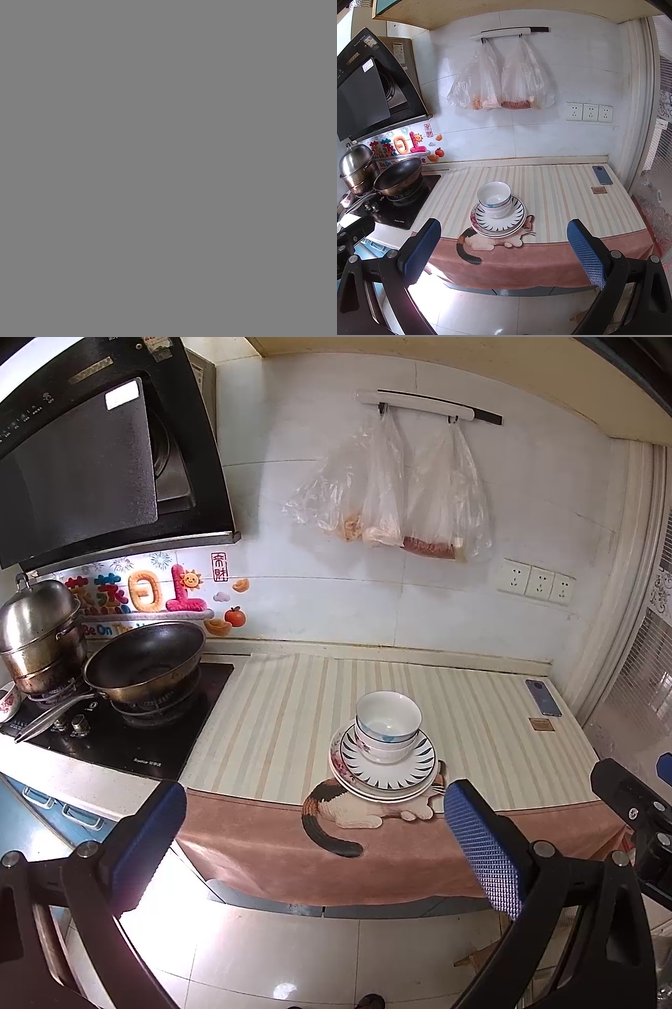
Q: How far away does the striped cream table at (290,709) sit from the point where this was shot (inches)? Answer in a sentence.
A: That's 28.0 inches.
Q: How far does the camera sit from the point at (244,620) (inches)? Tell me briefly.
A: Roughly 33.2 inches from the viewpoint.
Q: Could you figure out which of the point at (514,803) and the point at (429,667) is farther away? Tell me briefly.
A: The point at (429,667).
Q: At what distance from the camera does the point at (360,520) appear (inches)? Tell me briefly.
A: About 24.0 inches.
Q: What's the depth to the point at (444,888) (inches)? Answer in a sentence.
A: The camera is 19.7 inches from the point at (444,888).
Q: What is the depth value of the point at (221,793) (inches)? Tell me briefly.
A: Roughly 20.4 inches from the viewpoint.
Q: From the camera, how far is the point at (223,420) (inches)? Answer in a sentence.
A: It's 20.5 inches away.
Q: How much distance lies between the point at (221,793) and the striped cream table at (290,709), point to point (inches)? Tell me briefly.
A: Roughly 10.1 inches.
